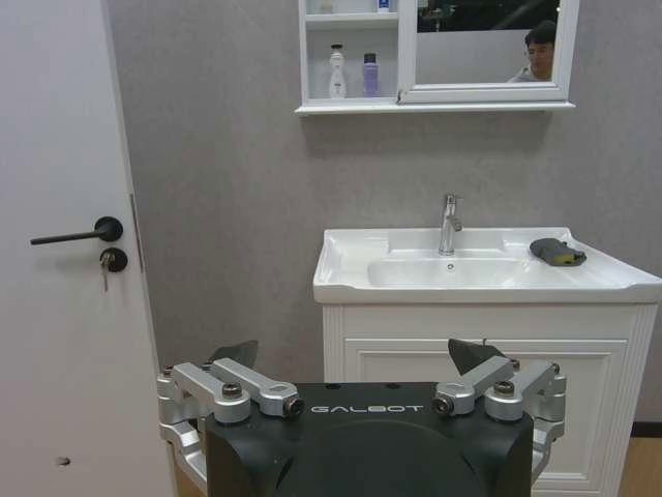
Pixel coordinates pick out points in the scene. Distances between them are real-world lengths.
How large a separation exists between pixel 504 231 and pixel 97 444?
1291mm

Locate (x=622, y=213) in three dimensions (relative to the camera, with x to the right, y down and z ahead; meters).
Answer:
(0.958, -0.130, 1.337)

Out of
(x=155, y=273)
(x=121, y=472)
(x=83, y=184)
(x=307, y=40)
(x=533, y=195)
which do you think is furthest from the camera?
(x=155, y=273)

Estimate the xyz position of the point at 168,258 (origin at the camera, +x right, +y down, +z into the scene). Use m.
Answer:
(-0.586, 0.018, 1.450)

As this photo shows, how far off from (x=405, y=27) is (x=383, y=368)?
0.912 metres

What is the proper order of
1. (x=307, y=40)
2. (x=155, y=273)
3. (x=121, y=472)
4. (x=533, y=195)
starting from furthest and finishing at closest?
(x=155, y=273)
(x=533, y=195)
(x=307, y=40)
(x=121, y=472)

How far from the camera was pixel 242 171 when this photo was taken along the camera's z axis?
1.352 meters

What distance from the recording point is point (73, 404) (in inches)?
35.77

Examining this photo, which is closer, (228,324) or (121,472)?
(121,472)

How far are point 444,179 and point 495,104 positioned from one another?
10.69 inches

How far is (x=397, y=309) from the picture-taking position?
0.956 meters

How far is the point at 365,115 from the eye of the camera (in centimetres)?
128.6

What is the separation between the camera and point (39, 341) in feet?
2.828

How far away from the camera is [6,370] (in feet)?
2.833

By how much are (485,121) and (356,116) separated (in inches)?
16.00

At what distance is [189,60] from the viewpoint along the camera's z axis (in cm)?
126.7

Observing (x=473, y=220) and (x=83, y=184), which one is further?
(x=473, y=220)

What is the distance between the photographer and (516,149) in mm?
1296

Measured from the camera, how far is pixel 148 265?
1.348 metres

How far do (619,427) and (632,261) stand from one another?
0.625 m

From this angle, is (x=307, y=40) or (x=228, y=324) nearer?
(x=307, y=40)

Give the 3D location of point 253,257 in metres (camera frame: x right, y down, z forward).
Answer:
(-0.276, 0.014, 1.433)

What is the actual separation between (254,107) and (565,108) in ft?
3.029
